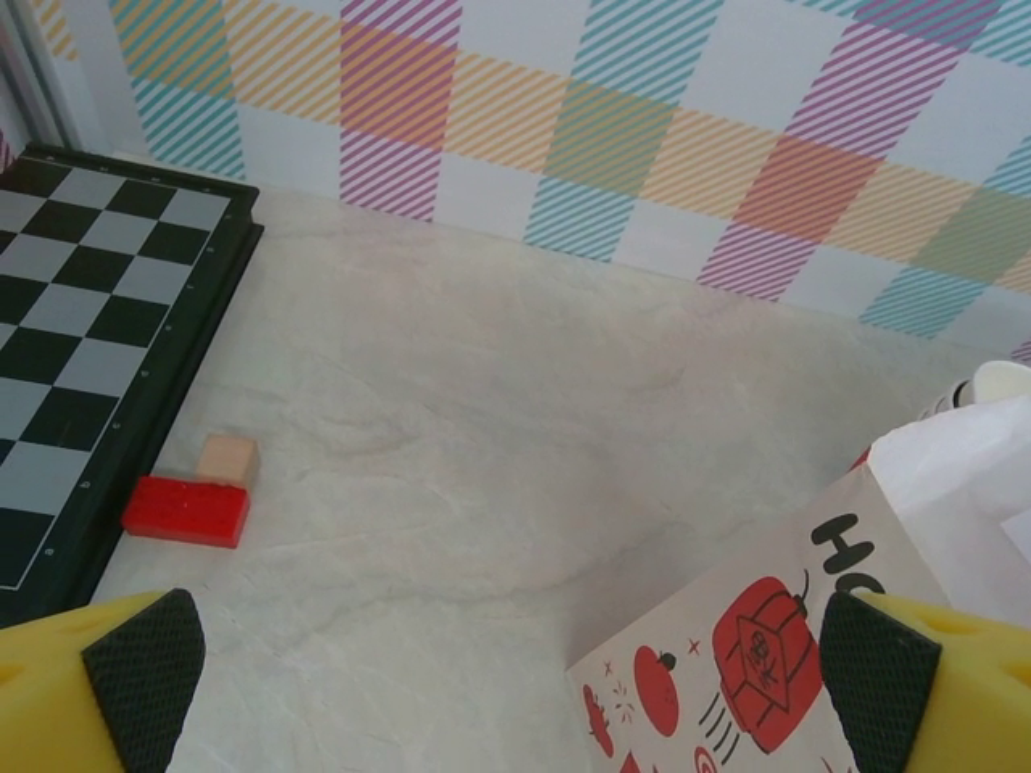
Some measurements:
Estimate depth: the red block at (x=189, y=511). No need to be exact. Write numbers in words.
Thirty-seven centimetres.
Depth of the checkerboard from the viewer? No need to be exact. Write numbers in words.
Forty-one centimetres.
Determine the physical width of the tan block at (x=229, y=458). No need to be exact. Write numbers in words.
Three centimetres.
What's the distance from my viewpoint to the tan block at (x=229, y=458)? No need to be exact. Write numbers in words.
Thirty-nine centimetres.
